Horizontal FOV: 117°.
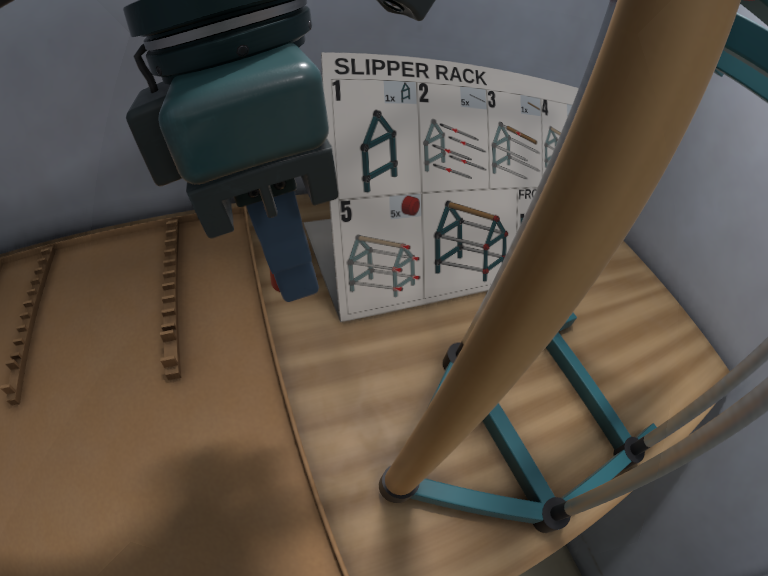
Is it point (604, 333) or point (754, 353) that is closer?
point (754, 353)

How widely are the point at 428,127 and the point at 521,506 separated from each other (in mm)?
412

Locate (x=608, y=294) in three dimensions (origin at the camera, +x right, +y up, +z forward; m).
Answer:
(0.379, -0.011, 0.556)

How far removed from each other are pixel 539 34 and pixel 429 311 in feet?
1.721

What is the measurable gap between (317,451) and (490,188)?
372 millimetres

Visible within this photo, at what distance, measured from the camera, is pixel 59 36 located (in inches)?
10.36

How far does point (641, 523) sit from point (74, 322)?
1.241 m

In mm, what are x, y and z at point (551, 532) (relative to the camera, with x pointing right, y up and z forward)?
(167, -244, 293)

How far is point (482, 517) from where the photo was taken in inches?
11.90

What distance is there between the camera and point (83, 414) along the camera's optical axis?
0.950 feet

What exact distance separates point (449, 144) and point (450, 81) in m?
0.079

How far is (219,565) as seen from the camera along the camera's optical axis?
233mm

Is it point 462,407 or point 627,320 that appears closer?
point 462,407

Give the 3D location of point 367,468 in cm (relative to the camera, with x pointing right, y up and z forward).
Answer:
(-1.5, -16.9, 32.4)

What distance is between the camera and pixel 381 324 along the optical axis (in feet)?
1.460

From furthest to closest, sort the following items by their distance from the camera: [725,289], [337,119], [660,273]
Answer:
[660,273]
[725,289]
[337,119]

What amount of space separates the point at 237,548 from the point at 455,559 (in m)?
0.191

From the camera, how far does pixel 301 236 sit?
16.8 centimetres

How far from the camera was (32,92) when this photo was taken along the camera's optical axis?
0.290 m

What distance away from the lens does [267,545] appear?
0.839 ft

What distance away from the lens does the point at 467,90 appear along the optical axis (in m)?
0.409

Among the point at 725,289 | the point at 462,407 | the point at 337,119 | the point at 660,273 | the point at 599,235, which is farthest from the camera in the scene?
the point at 660,273

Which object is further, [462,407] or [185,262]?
[185,262]
